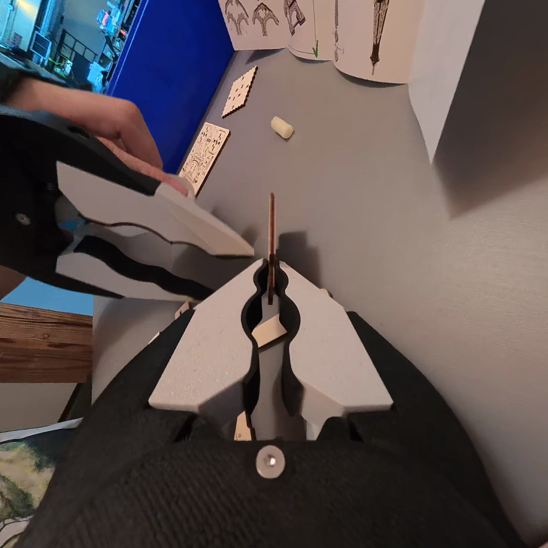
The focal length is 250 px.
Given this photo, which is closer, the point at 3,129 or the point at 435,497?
the point at 435,497

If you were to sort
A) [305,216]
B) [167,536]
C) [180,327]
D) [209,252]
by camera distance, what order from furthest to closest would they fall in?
[305,216] > [209,252] > [180,327] > [167,536]

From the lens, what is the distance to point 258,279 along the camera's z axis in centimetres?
11.7

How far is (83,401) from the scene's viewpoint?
8.605 ft

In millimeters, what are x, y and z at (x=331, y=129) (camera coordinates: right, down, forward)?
(39, -99, 179)

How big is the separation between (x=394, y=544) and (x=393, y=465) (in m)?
0.01

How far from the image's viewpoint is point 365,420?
5.9 centimetres

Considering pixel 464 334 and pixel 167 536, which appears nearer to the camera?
pixel 167 536

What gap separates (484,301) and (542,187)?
0.147 feet

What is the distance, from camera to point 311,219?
0.547 feet

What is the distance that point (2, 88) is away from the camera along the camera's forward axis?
123 millimetres

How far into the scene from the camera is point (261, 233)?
0.652 ft

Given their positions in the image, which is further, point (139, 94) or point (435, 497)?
point (139, 94)

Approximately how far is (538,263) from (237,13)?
1.130 ft

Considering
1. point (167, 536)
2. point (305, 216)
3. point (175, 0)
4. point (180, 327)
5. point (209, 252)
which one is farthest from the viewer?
point (175, 0)

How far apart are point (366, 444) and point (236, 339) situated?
1.79 inches

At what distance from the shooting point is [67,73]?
464.2cm

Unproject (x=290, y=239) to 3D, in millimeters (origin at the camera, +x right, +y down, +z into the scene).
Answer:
(11, -24, 175)

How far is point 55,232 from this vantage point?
0.14 metres

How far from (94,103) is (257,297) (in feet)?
0.50

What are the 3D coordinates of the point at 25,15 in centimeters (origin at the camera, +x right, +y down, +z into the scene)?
(-403.4, -417.4, 424.7)

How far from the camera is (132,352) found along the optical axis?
31.2 cm

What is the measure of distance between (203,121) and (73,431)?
478mm
